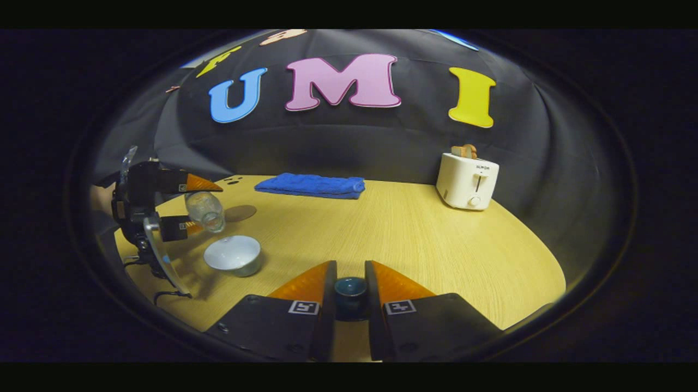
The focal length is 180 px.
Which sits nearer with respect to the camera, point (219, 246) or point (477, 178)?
point (219, 246)

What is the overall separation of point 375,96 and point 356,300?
576mm

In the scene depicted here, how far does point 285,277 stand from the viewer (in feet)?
0.76

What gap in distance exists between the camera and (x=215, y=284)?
0.20 metres

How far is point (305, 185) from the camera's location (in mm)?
556

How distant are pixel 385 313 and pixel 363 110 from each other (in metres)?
0.59

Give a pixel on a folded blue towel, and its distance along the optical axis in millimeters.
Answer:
(311,185), 553 millimeters

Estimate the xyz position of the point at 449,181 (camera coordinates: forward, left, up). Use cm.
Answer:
(44.6, -29.3, 10.3)

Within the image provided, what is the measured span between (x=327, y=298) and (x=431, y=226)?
0.34 metres

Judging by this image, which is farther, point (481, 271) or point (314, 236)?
point (314, 236)

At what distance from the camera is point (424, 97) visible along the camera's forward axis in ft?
1.32

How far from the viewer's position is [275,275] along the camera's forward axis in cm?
23.4

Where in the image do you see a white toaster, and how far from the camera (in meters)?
[467,179], 0.385 meters

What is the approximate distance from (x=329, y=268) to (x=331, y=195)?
0.39 meters

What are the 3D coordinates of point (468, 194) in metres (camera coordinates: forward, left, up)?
(0.406, -0.330, 0.058)

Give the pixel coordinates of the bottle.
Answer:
(207,209)

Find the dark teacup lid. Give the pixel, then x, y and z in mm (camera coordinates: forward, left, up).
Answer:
(350,291), at (109, -3, -59)

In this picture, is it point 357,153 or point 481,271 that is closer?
point 481,271

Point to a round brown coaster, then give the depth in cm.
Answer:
[240,212], 42.0 cm

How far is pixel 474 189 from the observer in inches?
15.35

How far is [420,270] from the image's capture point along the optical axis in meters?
0.25

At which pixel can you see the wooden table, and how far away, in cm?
[425, 239], 32.3 cm

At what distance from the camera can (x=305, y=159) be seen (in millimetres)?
646
